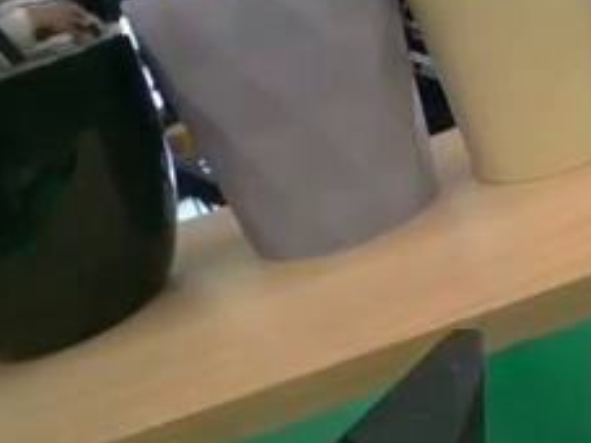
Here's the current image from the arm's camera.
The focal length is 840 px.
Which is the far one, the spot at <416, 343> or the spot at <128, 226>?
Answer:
The spot at <128, 226>.
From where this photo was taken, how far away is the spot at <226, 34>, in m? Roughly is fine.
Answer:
0.26m.
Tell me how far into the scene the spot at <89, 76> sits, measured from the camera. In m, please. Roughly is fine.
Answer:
0.28m.
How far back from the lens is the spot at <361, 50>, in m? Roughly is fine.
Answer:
0.27m.
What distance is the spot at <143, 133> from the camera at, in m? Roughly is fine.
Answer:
0.30m.
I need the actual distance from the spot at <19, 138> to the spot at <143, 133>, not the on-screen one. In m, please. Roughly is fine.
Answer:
0.04m.
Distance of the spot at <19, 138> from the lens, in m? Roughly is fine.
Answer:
0.27m.
